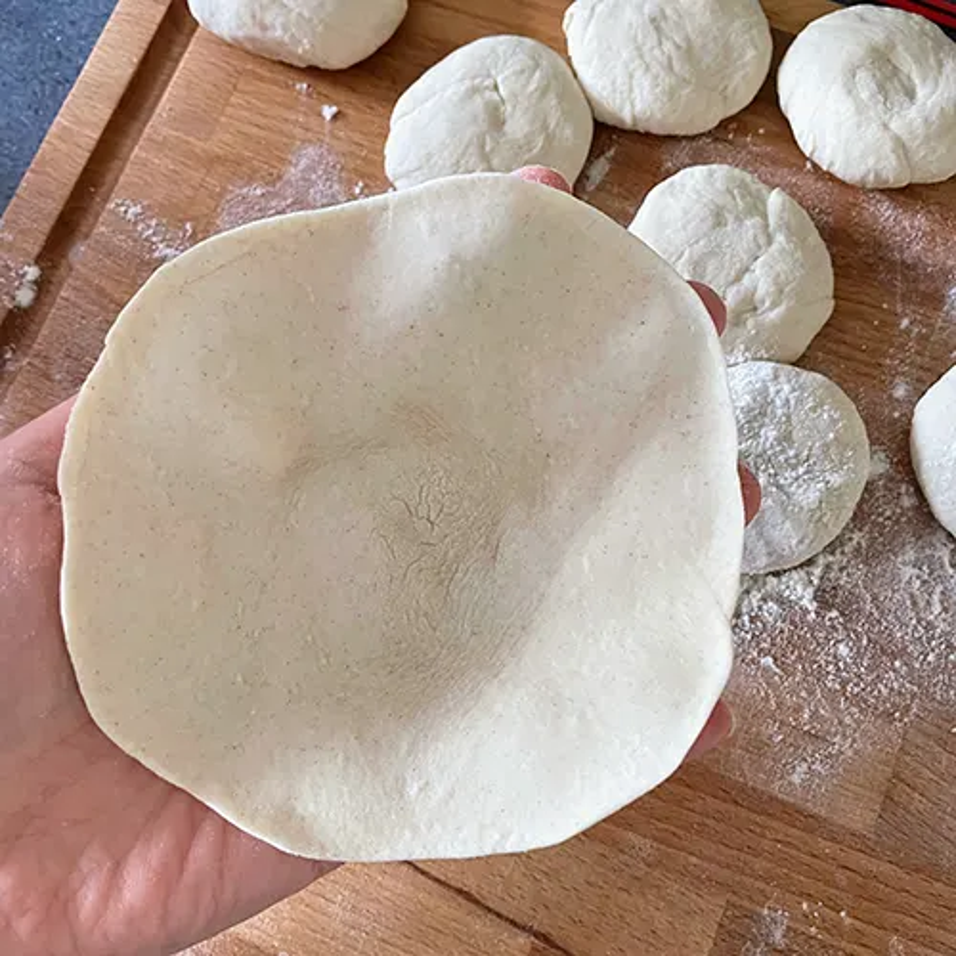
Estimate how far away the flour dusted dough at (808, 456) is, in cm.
27.7
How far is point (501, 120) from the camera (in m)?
0.296
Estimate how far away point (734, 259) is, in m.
0.288
